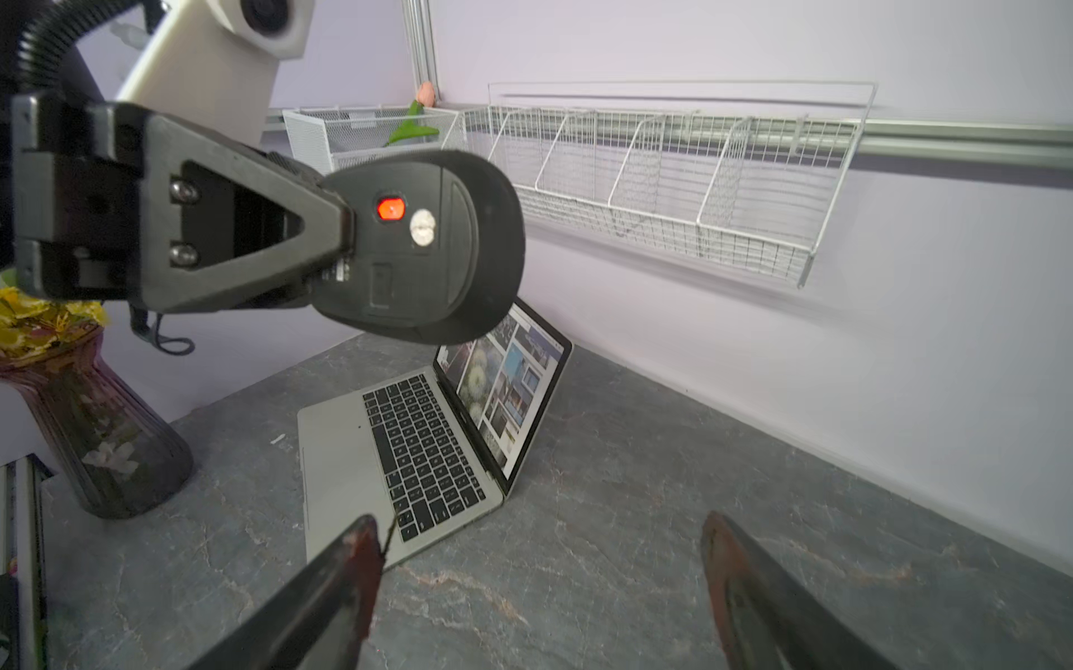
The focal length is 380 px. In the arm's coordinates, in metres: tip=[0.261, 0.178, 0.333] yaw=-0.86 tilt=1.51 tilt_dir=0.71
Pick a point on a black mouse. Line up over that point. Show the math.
Black mouse: pixel (430, 243)
Spot straight below the gripper: below the picture
Gap right in the picture ≈ -0.032 m
Gap up in the picture ≈ 0.050 m
Picture right, in the arm's axes = (cos(yaw), sin(yaw)) = (cos(-0.86), sin(-0.86)) = (0.652, -0.758)
Picture up, in the arm's axes = (-sin(yaw), cos(yaw)) = (0.758, 0.652)
Move = gap right * picture right + gap up * picture up = -0.032 * (0.652, -0.758) + 0.050 * (0.758, 0.652) = (0.017, 0.057) m
Goal = tip + move = (0.261, 0.178) + (0.017, 0.057) = (0.278, 0.235) m
Length of the move = sqrt(0.017^2 + 0.057^2) = 0.059 m
Lined up to begin with (within 0.02 m)? 0.059 >= 0.02, so no
